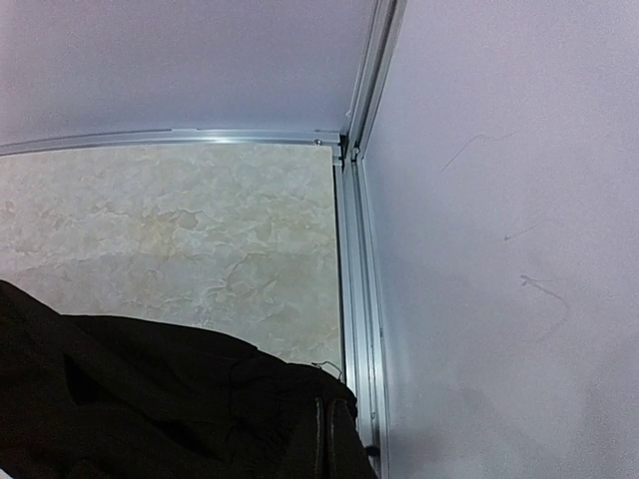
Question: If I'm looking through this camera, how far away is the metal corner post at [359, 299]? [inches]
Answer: 16.1 inches

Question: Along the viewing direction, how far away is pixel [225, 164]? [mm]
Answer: 448 millimetres

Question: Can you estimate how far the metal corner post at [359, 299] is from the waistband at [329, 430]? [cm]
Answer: 33.9 centimetres

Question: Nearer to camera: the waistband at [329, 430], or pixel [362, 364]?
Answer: the waistband at [329, 430]

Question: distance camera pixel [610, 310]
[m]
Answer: 0.092 metres

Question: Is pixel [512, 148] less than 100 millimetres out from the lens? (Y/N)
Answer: N

